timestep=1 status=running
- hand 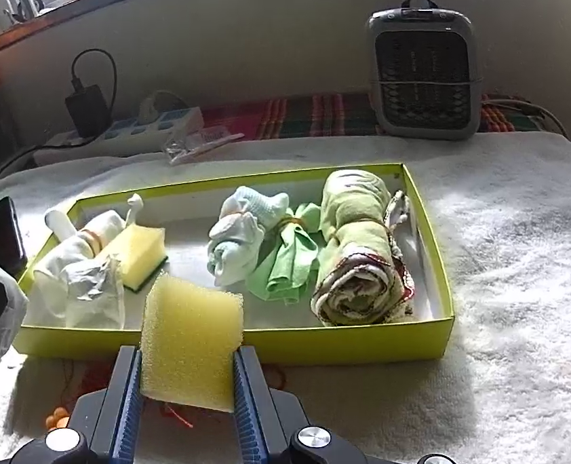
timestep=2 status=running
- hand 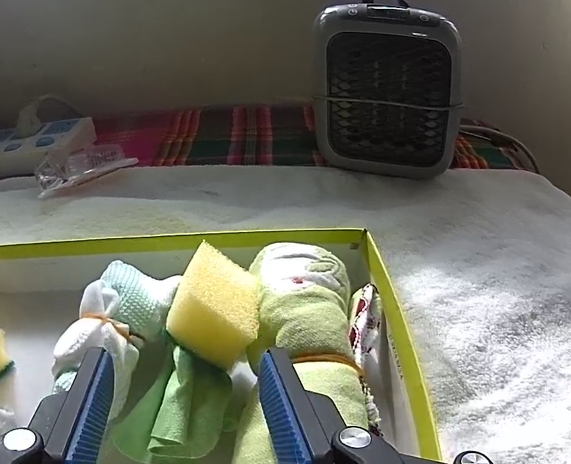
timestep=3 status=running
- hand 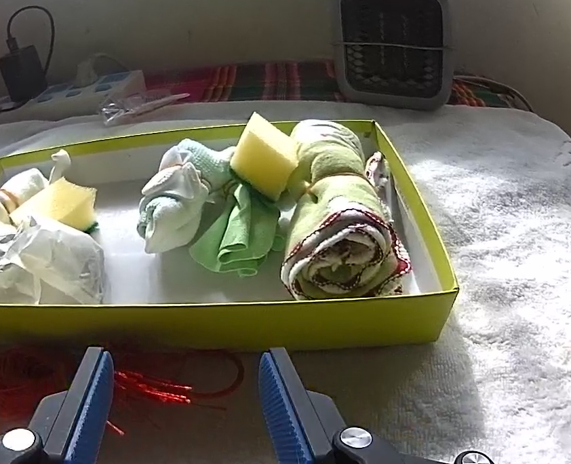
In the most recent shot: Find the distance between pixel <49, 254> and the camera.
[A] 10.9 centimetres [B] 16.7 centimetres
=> B
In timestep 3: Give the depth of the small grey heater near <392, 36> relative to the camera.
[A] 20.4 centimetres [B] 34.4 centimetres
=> B
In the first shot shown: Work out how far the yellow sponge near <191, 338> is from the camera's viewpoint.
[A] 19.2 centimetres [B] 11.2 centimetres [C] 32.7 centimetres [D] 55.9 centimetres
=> B
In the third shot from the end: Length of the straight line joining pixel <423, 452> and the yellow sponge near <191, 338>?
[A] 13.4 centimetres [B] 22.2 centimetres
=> A
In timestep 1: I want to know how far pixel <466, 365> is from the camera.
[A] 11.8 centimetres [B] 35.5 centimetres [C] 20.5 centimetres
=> C
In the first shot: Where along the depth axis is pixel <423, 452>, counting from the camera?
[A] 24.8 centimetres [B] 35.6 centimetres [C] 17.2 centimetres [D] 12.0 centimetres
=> C
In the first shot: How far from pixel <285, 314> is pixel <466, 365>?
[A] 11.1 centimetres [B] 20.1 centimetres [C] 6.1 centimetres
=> A
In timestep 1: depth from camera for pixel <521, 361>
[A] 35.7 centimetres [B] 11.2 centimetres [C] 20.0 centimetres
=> C
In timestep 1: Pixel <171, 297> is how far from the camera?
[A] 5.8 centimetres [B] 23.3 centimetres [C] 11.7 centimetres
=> C
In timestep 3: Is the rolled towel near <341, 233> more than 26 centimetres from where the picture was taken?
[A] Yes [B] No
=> B
